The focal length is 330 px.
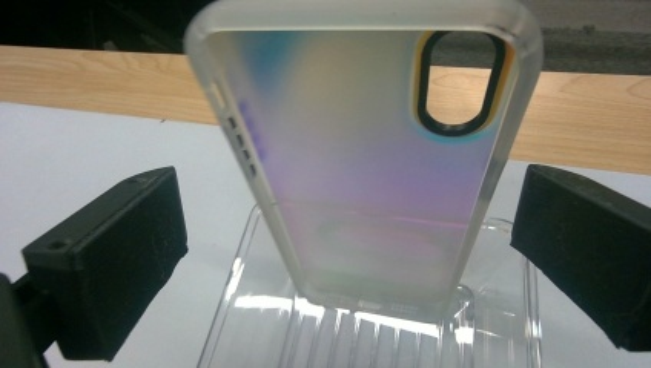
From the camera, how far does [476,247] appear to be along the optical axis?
0.179m

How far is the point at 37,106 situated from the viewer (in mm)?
319

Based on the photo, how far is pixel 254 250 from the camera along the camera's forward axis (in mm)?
202

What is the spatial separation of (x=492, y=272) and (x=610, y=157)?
131mm

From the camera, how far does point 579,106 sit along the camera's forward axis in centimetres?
24.5

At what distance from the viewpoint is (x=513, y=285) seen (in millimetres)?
166

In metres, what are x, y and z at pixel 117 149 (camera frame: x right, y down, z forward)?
(-0.168, -0.028, 0.268)

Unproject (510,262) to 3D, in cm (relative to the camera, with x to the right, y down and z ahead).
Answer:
(9.6, 4.1, 17.1)

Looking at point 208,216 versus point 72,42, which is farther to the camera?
point 72,42

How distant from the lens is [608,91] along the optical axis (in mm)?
246

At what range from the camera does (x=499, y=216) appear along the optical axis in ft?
0.627

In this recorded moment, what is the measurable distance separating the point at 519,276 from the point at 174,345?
186 mm

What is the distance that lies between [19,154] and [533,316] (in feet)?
1.305

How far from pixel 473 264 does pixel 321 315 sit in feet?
0.276

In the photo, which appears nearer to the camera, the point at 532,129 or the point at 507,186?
the point at 507,186

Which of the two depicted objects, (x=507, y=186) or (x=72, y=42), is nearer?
(x=507, y=186)

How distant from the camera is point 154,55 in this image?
14.34 inches
